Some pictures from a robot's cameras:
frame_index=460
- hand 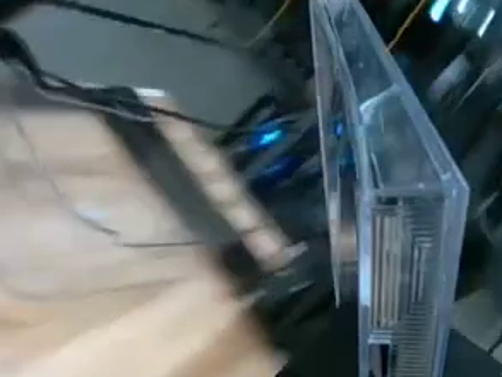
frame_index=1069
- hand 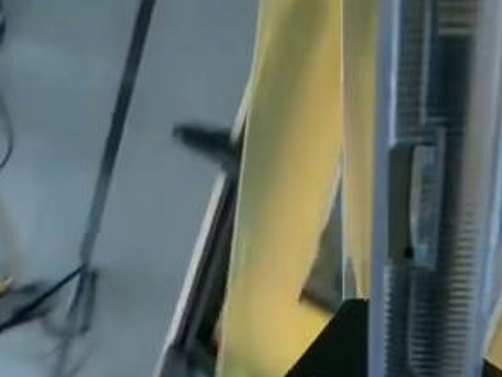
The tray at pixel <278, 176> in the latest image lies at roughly 35 centimetres from the camera.
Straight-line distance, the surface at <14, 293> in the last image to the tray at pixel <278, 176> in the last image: 214 centimetres.
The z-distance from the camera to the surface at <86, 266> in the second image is 225 centimetres.
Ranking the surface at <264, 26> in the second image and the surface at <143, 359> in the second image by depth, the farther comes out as the surface at <143, 359> in the second image.
